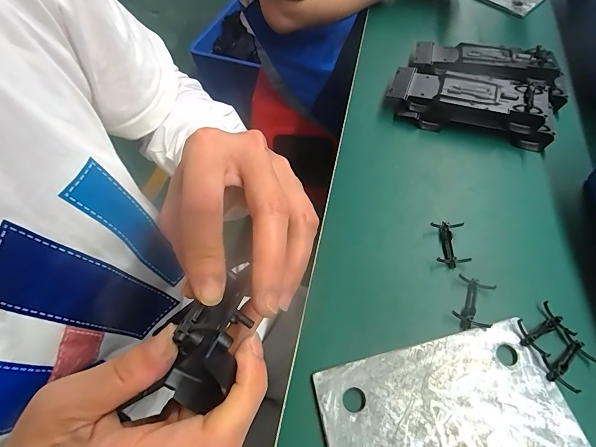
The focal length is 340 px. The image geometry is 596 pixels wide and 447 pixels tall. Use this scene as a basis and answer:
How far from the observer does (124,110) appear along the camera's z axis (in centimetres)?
31.2

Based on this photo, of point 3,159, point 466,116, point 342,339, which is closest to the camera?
point 3,159

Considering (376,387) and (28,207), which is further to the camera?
(376,387)

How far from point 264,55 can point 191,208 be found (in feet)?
2.30

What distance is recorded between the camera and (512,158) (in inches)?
16.33

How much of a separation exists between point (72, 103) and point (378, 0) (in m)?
0.58

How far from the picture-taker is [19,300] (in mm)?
208

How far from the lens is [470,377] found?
0.908 ft

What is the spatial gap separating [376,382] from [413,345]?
46mm

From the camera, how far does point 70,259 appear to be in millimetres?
233

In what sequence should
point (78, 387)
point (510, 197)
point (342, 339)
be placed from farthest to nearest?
point (510, 197) > point (342, 339) > point (78, 387)

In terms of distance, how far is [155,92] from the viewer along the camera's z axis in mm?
319

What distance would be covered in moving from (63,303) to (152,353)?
0.10 meters

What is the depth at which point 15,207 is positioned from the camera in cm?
20.6

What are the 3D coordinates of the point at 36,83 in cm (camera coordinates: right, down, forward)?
(-15.0, -8.1, 21.5)

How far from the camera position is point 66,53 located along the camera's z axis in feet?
0.79

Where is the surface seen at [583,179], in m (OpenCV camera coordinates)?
(0.353, -0.054, 0.393)

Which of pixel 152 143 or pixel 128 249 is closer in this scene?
pixel 128 249

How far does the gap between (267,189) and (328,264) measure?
0.612 feet

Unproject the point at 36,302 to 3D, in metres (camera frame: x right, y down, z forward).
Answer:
(-0.151, 0.046, 0.217)

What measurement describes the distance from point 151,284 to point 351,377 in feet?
0.62

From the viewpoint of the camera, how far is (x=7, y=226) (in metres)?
0.20

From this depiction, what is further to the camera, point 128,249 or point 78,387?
point 128,249
